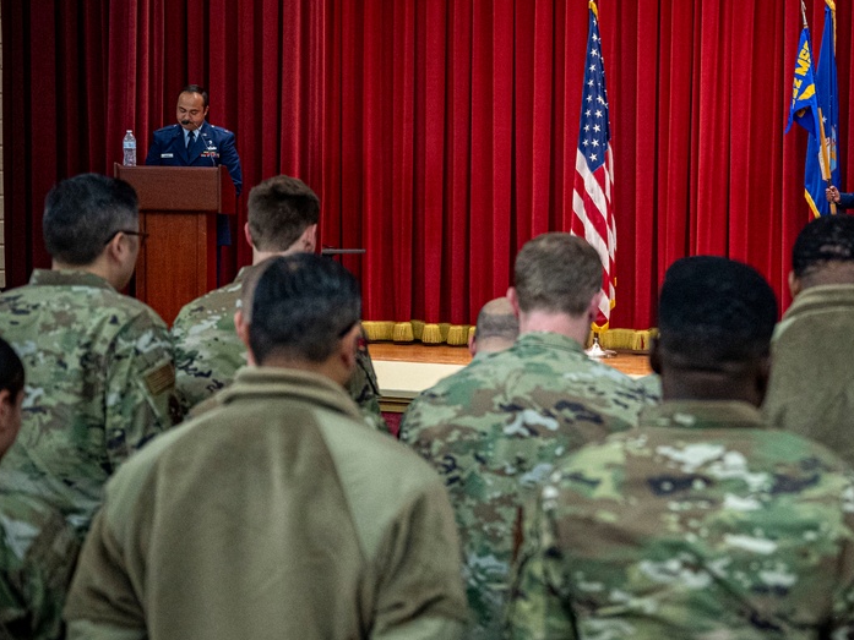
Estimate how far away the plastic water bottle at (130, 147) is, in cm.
739.1
